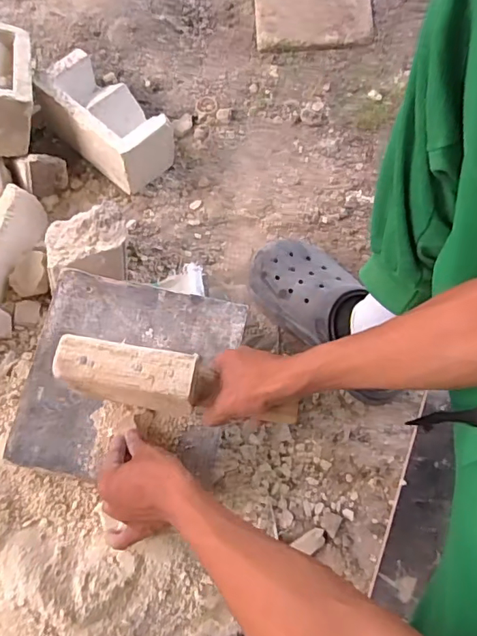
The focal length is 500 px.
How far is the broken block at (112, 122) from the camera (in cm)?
78.3
